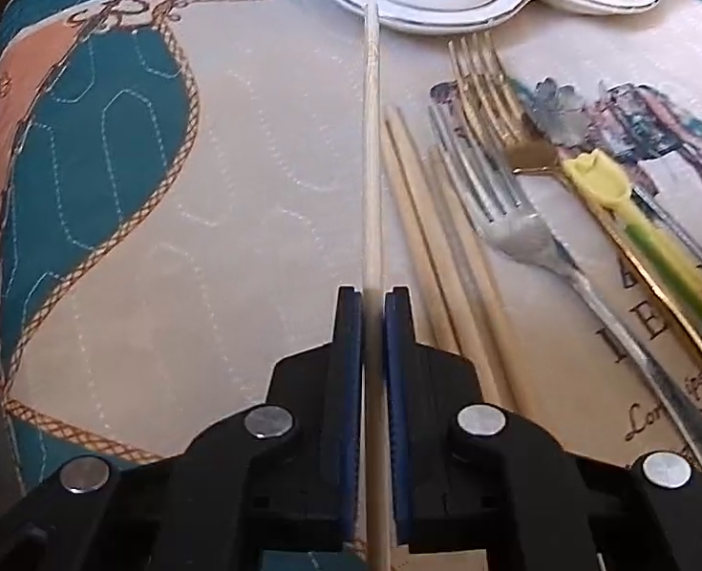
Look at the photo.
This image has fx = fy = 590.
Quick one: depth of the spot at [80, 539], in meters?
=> 0.063 meters
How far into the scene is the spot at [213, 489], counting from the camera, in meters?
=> 0.072 meters
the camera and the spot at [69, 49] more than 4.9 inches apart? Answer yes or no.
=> Yes
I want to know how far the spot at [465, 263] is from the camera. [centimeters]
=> 18.5 centimeters
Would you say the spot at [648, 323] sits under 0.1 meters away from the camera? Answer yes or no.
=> No
